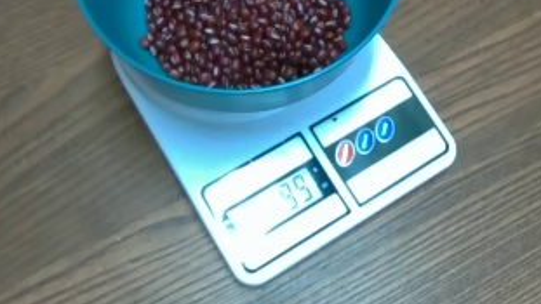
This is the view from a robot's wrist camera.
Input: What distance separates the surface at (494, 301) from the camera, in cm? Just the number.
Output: 31.9
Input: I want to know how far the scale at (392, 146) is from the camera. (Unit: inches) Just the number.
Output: 13.1
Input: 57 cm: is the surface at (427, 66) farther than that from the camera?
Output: No.
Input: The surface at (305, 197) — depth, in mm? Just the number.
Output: 324
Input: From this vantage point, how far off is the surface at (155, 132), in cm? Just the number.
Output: 33.4
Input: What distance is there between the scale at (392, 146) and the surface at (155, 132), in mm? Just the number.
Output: 139
